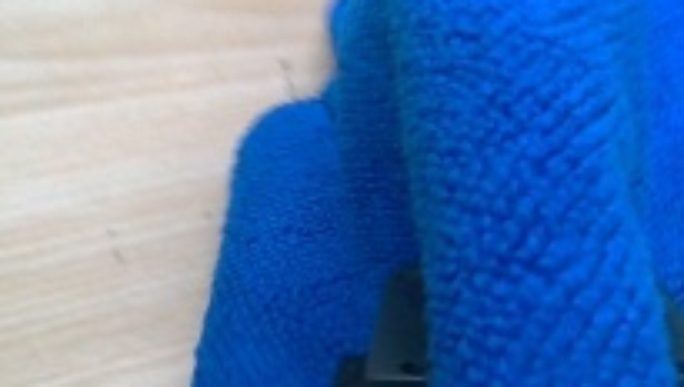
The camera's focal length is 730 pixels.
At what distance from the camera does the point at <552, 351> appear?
around 6.8 centimetres
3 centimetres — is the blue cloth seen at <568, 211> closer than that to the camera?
nope
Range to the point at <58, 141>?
around 17.1 centimetres
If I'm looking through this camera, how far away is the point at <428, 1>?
around 8.8 centimetres
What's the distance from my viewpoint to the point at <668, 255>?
around 10.7 centimetres
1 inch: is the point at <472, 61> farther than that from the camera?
yep
